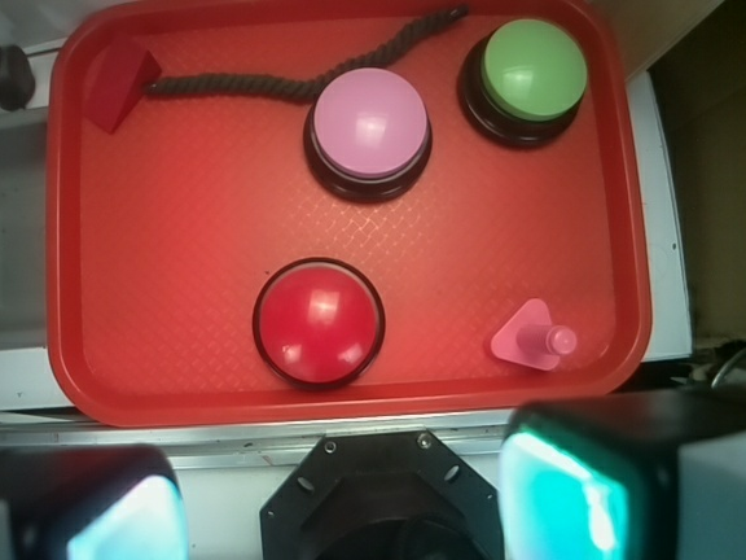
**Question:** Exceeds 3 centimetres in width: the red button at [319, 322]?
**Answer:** yes

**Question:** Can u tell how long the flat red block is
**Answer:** 6.2 centimetres

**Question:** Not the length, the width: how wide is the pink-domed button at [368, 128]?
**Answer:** 7.3 centimetres

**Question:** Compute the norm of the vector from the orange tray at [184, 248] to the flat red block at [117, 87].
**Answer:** 12.6 centimetres

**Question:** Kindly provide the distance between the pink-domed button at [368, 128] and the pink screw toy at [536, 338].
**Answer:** 16.6 centimetres

